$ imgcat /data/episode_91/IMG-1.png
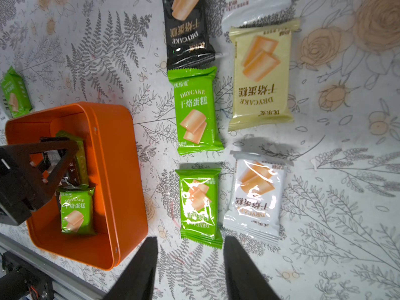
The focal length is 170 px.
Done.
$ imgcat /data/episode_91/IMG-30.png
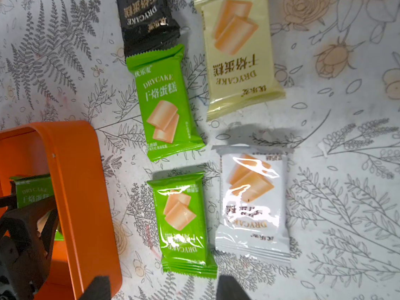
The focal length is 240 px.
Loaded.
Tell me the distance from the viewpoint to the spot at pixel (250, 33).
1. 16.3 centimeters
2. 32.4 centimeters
1
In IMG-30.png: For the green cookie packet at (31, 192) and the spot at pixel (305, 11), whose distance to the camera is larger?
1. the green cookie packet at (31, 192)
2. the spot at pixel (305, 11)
1
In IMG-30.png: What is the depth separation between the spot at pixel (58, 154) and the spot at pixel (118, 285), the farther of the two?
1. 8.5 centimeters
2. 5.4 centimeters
2
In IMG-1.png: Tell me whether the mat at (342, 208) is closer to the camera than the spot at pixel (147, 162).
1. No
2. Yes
2
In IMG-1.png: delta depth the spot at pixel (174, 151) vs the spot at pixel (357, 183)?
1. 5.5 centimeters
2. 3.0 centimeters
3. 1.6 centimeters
1
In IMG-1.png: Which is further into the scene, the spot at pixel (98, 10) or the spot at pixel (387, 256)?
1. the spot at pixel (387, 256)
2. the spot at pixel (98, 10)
2
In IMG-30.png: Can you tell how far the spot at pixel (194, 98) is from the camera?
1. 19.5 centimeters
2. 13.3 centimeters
1
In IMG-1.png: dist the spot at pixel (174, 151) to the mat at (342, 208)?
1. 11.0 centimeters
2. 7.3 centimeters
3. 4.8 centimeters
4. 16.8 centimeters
4
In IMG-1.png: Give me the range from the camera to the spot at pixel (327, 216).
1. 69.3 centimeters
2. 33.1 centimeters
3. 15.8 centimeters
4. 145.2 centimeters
3
